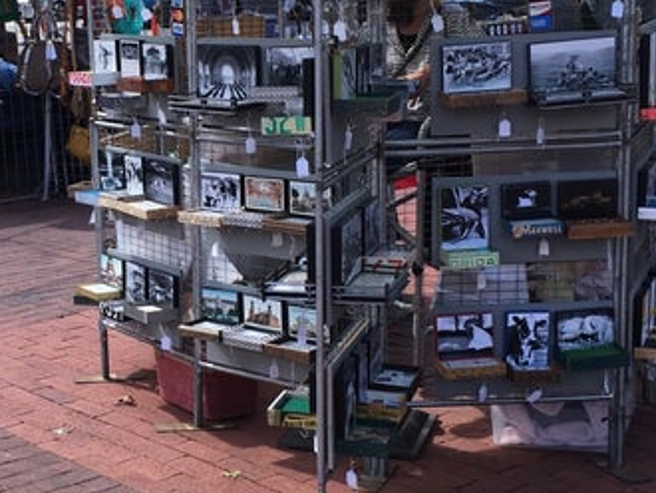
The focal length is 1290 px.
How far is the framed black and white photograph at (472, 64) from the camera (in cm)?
487.5
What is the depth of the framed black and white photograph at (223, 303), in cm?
567.6
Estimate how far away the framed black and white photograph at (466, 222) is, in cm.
498.8
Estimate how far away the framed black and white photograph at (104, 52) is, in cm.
614.3
